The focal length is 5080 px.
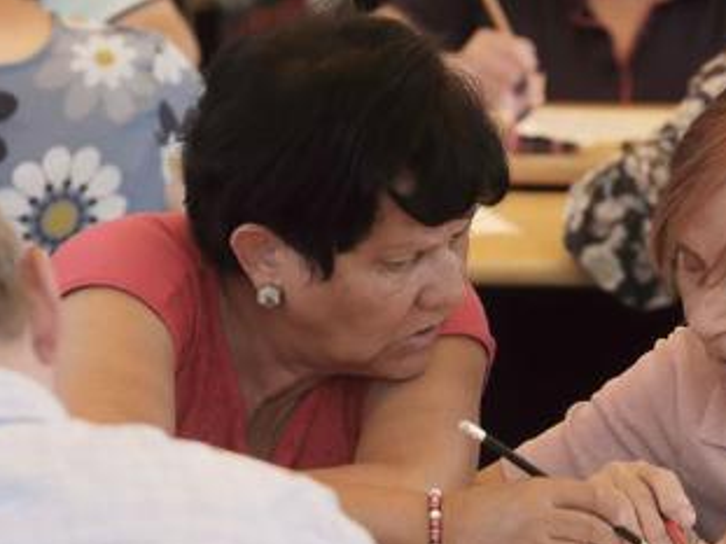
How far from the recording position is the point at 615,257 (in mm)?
6361

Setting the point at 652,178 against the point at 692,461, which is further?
the point at 652,178

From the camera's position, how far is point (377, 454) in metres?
4.56

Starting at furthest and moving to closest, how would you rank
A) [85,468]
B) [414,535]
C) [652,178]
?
1. [652,178]
2. [414,535]
3. [85,468]

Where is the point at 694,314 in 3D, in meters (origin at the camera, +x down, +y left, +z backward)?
(0.04, -0.29, -4.50)

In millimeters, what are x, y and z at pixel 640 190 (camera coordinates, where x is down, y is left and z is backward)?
(-102, -346, -6317)

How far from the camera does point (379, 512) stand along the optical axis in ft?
14.0

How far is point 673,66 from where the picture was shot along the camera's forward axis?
7759 millimetres

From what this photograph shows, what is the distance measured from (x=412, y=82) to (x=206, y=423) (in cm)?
46

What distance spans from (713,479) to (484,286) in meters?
2.13

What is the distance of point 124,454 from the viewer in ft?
9.89

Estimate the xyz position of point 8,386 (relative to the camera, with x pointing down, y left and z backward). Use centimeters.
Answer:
(7, 21, -307)

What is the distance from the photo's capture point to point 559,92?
25.7 feet

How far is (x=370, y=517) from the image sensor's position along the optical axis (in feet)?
13.9

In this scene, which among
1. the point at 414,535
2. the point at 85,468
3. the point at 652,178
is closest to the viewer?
the point at 85,468

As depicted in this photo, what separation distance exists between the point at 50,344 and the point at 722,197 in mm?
1241

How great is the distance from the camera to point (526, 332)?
7.17m

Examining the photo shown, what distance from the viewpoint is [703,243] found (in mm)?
4447

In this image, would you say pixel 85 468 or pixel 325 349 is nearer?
pixel 85 468

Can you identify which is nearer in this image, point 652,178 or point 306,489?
point 306,489

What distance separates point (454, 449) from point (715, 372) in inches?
10.4

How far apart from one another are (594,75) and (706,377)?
316 centimetres

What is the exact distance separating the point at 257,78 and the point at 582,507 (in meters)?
0.47
